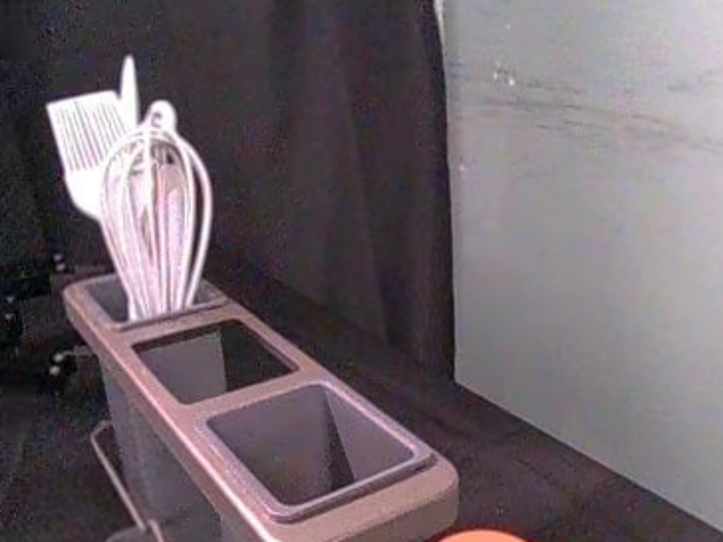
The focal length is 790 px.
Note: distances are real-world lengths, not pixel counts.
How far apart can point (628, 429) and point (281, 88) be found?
57.0 centimetres

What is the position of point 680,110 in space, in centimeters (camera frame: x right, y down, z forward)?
(29.4, -14.8, 70.9)

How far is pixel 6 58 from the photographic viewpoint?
84.0cm

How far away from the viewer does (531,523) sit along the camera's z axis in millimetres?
433

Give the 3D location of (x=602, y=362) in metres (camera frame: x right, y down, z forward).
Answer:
(0.272, 0.103, 0.861)

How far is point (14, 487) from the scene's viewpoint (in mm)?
499

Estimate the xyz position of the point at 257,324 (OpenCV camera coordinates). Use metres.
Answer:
(-0.043, 0.023, 0.330)

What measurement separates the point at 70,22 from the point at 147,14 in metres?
0.08

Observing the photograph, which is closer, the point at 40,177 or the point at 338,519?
the point at 338,519

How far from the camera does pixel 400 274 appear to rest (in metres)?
1.04

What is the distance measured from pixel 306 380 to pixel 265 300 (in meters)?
0.53

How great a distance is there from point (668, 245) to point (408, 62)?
38.6 centimetres

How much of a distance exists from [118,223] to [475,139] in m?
0.67

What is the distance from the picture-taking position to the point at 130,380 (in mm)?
291

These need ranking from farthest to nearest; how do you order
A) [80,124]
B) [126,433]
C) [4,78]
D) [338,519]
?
[4,78]
[126,433]
[80,124]
[338,519]

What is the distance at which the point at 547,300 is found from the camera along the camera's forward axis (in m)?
0.91

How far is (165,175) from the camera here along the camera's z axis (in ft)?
1.15

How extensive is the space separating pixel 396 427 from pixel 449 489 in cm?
3.2

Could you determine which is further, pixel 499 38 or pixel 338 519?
pixel 499 38

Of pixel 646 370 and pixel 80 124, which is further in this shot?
pixel 646 370

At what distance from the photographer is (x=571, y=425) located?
93.0cm

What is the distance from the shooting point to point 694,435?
2.549 ft

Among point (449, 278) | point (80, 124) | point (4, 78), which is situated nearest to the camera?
point (80, 124)
